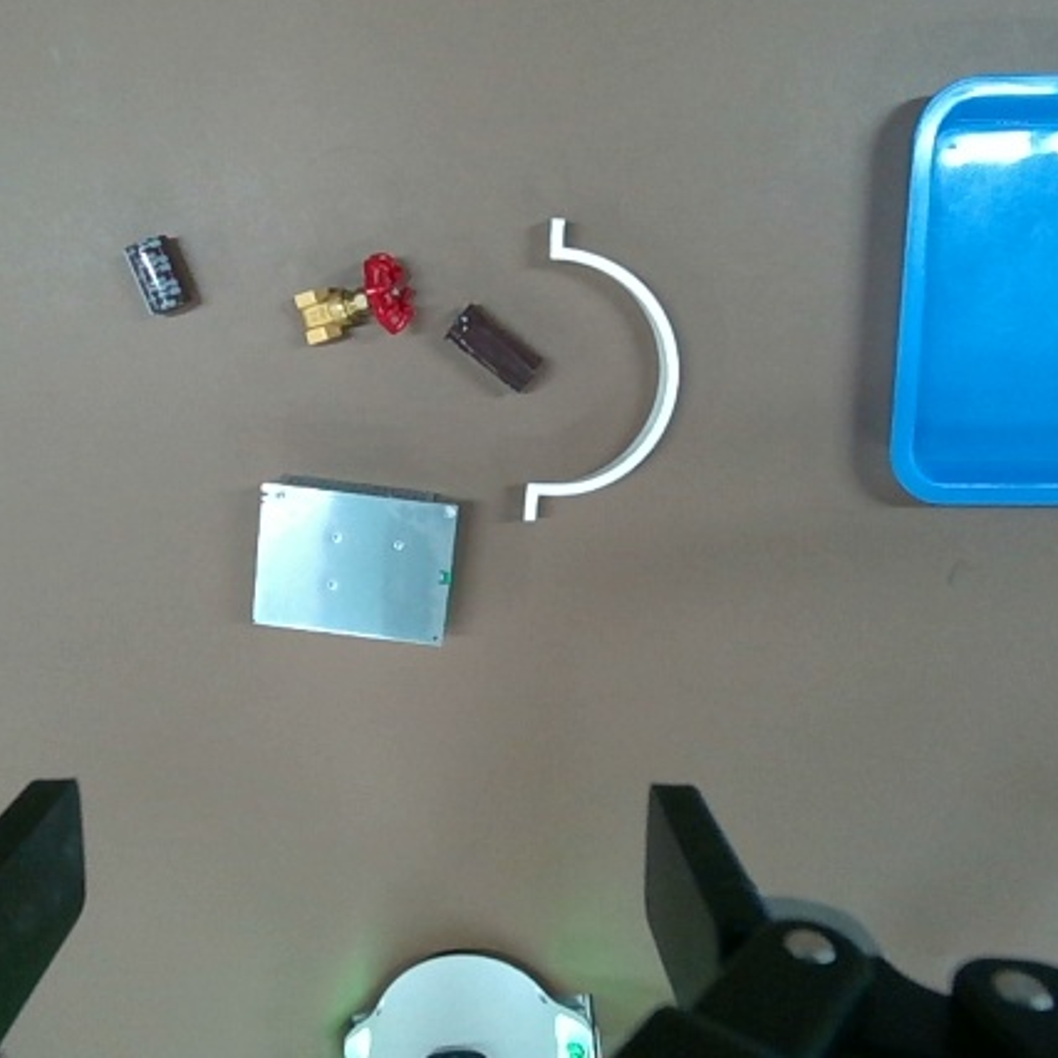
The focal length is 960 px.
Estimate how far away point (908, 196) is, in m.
0.59
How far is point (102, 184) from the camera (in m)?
0.64
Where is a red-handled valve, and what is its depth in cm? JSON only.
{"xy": [392, 301], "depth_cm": 60.5}
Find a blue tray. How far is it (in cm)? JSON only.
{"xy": [1051, 353], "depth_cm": 62.8}
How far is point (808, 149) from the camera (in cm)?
61.3
